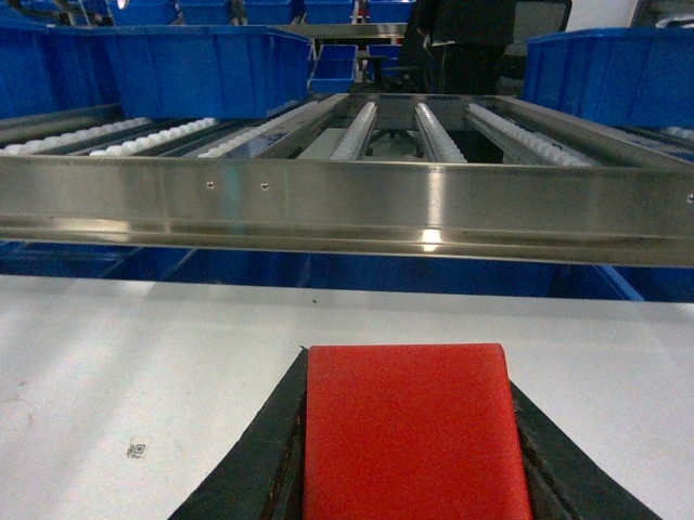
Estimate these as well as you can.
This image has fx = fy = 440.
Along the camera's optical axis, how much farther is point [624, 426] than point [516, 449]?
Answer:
31.5 cm
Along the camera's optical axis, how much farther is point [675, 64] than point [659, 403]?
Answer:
40.5 cm
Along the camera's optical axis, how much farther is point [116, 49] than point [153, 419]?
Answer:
47.5 cm
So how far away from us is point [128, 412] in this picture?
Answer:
40.1 cm
